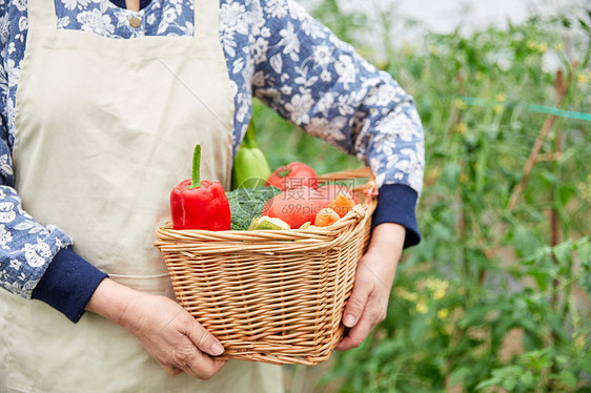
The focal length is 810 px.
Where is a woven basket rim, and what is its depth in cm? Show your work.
Pixel: (277, 233)
Edges: (155, 244), (371, 212)
Size in pixels = √((371 − 155)² + (244 − 212)²) = 218 px
Real size ≈ 29.6 cm
Distance = focal length × real size ÷ size in pixels = 810 × 29.6 ÷ 218 = 110.0 cm
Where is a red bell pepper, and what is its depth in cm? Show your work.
Pixel: (200, 202)
Edges: (195, 147), (208, 229)
Size in pixels = √((208 − 195)² + (229 − 147)²) = 83 px
Real size ≈ 11.7 cm
Distance = focal length × real size ÷ size in pixels = 810 × 11.7 ÷ 83 = 114.2 cm
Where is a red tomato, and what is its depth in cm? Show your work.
Pixel: (297, 206)
Edges: (263, 211), (329, 201)
Size in pixels = √((329 − 263)² + (211 − 201)²) = 67 px
Real size ≈ 9.9 cm
Distance = focal length × real size ÷ size in pixels = 810 × 9.9 ÷ 67 = 119.7 cm
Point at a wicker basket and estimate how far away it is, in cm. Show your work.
Pixel: (270, 282)
Edges: (180, 301), (357, 263)
Size in pixels = √((357 − 180)² + (301 − 263)²) = 181 px
Real size ≈ 25.6 cm
Distance = focal length × real size ÷ size in pixels = 810 × 25.6 ÷ 181 = 114.6 cm
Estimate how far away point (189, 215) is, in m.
1.132
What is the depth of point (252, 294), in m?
1.130
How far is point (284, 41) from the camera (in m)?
1.320
